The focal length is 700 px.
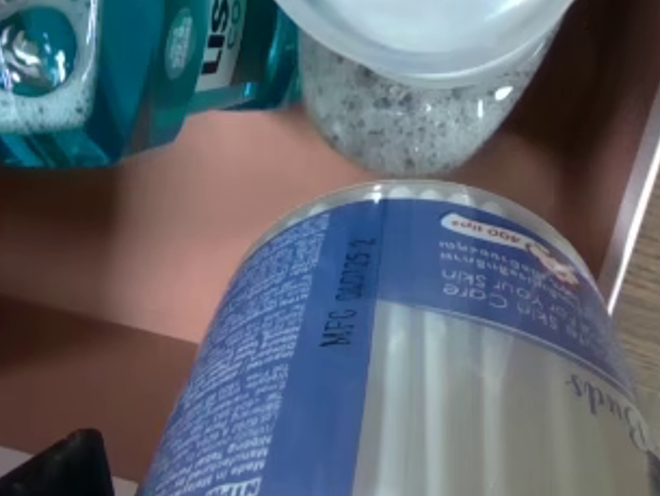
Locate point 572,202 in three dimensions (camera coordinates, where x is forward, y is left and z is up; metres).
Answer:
(0.220, -0.079, 0.015)

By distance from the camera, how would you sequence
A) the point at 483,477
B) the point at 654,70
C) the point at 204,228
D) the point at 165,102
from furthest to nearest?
the point at 204,228 → the point at 654,70 → the point at 165,102 → the point at 483,477

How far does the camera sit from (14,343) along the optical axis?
0.805 ft

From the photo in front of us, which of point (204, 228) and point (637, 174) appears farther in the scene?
point (204, 228)

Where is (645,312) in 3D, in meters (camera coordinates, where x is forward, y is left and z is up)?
(0.234, -0.110, -0.023)

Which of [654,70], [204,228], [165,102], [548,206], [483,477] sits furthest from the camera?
[204,228]

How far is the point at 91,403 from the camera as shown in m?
0.224

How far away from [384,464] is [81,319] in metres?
0.221

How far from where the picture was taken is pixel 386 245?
0.102m

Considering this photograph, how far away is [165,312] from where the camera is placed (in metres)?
0.265

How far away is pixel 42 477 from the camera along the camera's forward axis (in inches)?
3.22

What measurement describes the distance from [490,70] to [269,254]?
0.045m

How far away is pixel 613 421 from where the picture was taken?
8.1 centimetres

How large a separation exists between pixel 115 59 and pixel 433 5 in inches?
1.85

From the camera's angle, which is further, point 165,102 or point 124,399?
point 124,399

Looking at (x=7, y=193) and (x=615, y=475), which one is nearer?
(x=615, y=475)

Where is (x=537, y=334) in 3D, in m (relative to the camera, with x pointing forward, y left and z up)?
(0.087, -0.026, -0.011)

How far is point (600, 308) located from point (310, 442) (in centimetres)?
5.4

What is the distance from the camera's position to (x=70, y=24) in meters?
0.100

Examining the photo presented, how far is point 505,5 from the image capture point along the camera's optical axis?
0.098 metres

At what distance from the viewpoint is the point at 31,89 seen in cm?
10.4

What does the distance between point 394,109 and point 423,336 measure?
58 millimetres

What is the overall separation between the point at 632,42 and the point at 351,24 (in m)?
0.107
